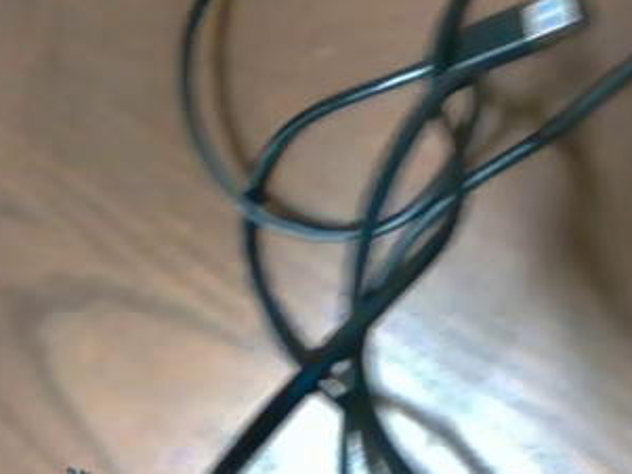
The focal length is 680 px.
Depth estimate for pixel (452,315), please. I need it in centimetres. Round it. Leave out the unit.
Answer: 20
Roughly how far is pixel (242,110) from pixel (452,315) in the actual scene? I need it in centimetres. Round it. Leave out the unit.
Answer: 10
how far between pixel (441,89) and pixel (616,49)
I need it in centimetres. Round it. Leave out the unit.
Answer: 5
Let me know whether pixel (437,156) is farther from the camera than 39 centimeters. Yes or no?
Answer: No
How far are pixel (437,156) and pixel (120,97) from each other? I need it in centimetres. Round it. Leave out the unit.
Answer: 12
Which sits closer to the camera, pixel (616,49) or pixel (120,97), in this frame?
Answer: pixel (616,49)
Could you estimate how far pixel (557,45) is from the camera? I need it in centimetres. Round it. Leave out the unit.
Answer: 19
